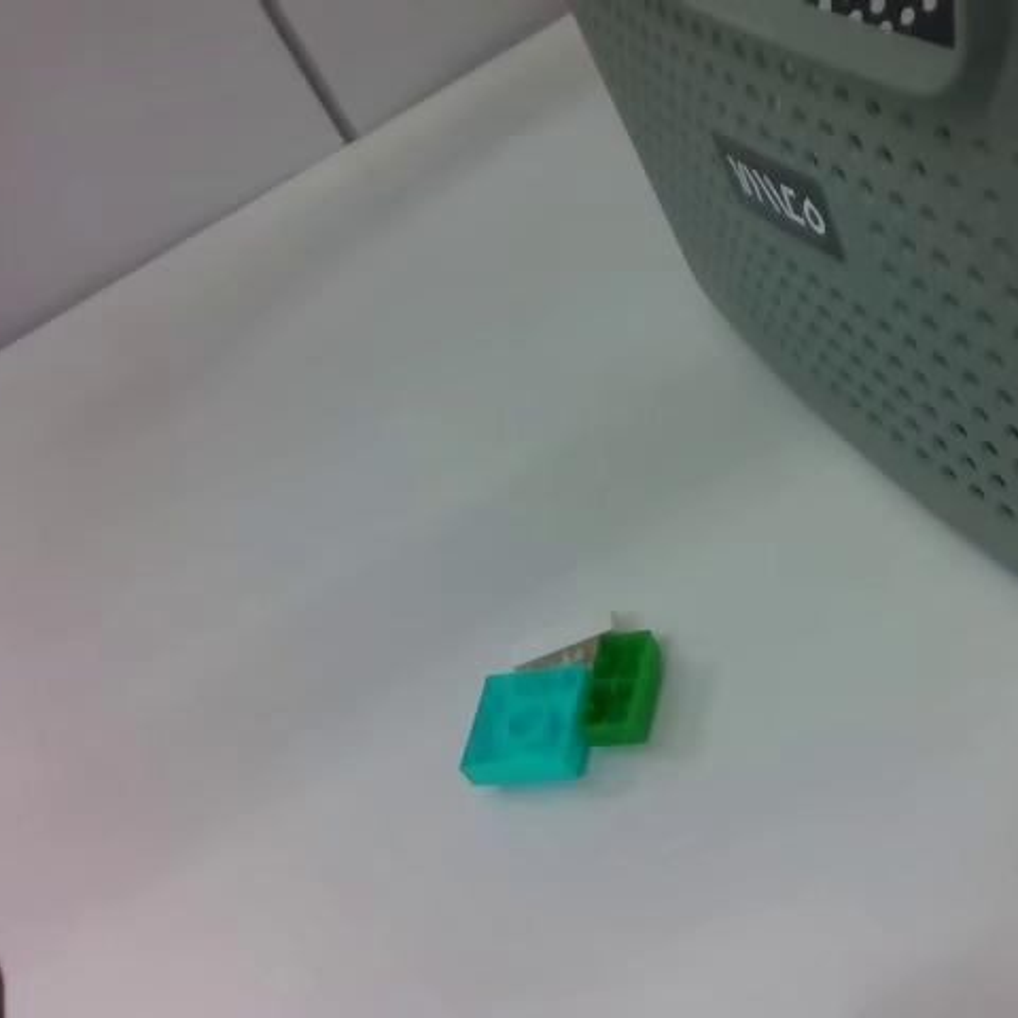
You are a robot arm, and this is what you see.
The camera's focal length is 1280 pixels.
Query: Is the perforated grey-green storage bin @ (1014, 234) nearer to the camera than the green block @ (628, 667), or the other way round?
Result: perforated grey-green storage bin
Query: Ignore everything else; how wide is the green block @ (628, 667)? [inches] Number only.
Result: 0.7
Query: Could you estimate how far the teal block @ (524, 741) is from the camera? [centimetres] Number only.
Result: 34.2
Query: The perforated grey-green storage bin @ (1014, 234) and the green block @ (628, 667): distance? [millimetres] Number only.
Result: 173
